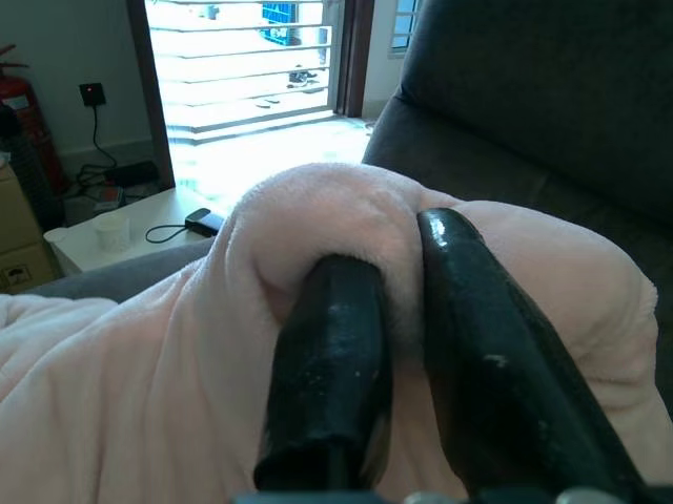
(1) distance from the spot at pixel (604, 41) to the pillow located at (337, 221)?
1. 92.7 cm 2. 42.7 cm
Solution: 2.
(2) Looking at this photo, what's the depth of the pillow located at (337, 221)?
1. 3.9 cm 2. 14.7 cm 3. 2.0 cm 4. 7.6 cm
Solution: 4.
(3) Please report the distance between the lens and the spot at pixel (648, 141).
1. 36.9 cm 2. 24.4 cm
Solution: 1.
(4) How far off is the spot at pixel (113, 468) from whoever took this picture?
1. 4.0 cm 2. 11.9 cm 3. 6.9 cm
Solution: 2.
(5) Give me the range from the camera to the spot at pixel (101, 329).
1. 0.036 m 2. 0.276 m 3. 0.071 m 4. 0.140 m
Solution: 4.
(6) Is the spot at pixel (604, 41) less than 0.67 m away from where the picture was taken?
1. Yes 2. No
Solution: 1.
